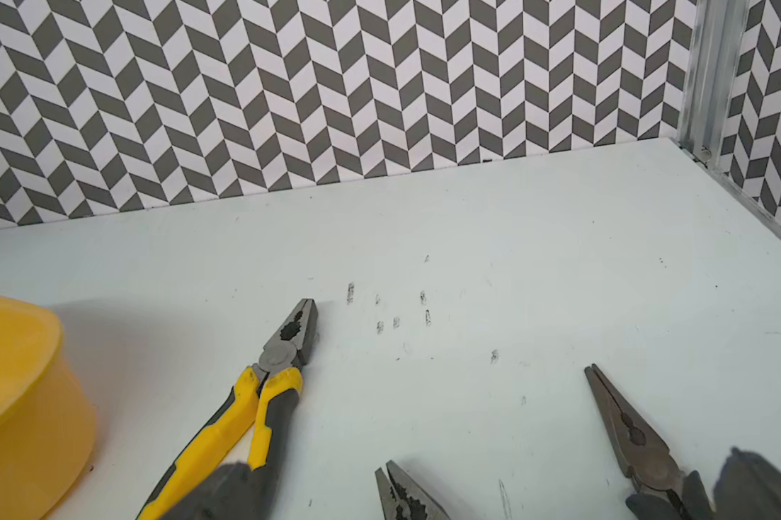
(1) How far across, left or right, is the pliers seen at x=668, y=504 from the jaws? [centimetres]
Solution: Something like 8.7 cm to the right.
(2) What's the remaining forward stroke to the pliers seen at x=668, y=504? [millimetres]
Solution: 61 mm forward.
